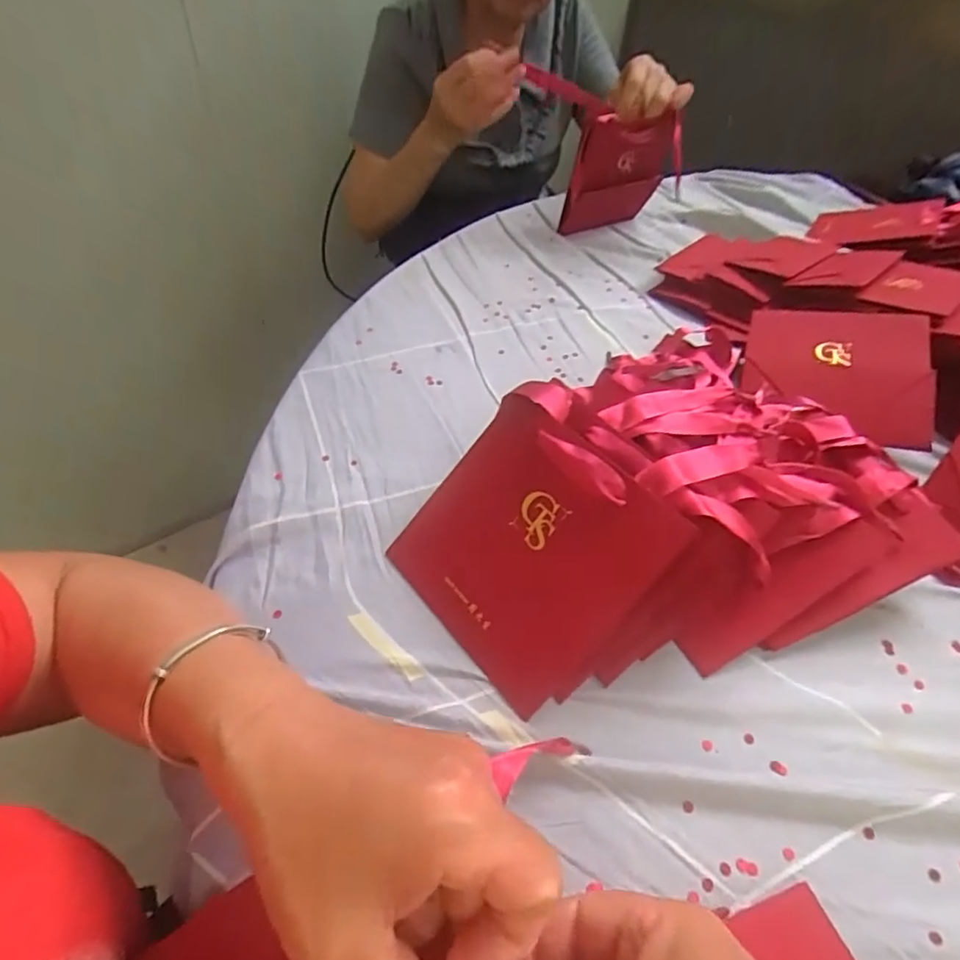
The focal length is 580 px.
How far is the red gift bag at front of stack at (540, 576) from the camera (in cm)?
33.8
